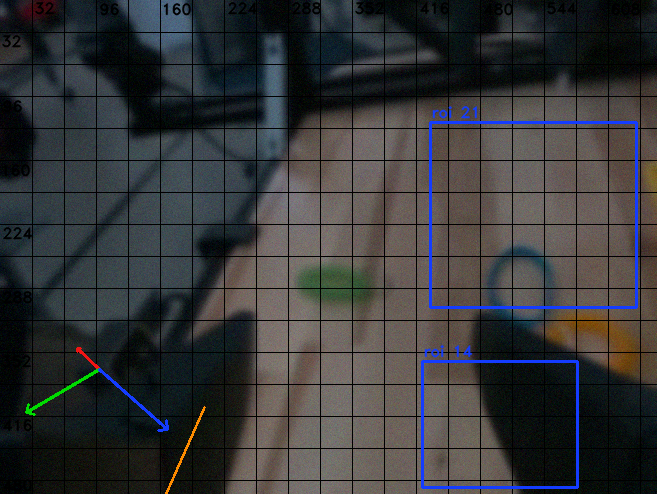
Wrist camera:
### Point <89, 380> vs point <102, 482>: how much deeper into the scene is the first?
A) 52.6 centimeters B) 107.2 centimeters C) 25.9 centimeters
C)

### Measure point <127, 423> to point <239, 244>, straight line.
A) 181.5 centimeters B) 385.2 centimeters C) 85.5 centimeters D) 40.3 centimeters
D)

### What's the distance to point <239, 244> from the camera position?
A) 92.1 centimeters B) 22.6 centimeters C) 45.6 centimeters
C)

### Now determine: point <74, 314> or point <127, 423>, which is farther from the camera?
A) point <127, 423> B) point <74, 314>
B)

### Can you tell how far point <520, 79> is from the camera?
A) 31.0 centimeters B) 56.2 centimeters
B)

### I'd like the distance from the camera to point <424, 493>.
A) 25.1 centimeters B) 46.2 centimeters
A)

